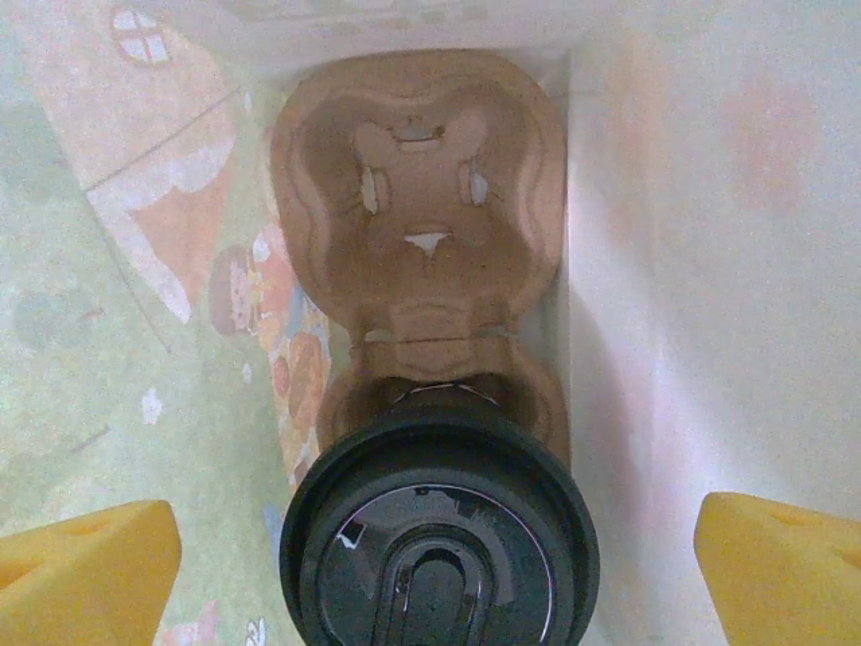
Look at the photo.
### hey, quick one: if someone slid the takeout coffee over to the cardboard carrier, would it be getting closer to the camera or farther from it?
farther

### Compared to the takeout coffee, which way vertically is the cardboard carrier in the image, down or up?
up

